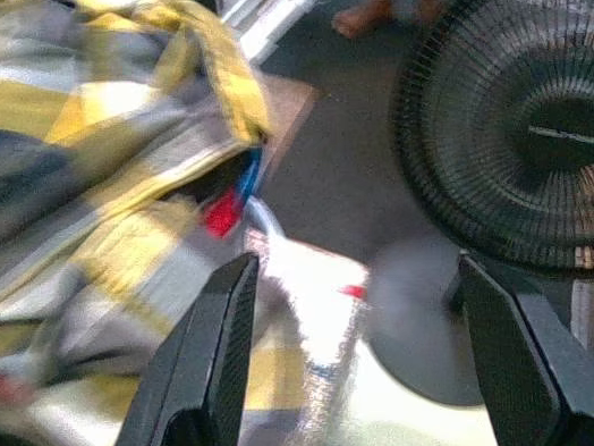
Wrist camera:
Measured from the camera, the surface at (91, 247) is 19.7 centimeters away.
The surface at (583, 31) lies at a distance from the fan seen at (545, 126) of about 8.3 centimeters.
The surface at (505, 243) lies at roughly 45.9 centimeters from the camera.
